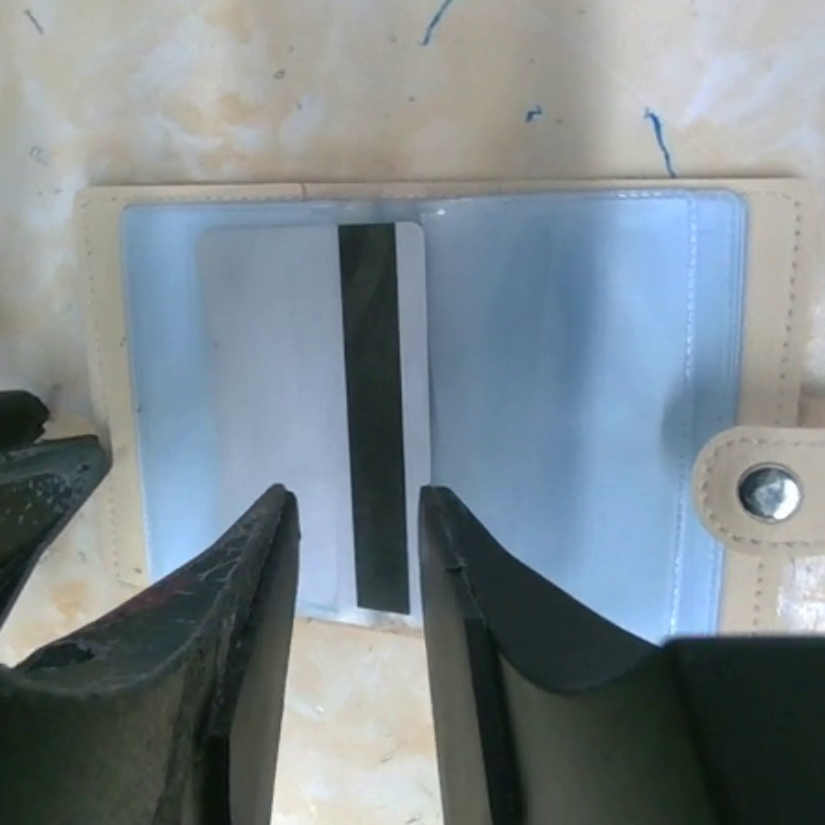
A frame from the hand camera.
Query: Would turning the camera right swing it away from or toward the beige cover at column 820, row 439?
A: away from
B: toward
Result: B
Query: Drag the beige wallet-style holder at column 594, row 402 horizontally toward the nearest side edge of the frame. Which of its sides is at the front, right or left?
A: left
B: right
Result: B
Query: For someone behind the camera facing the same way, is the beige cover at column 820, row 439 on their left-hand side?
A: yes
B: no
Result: B
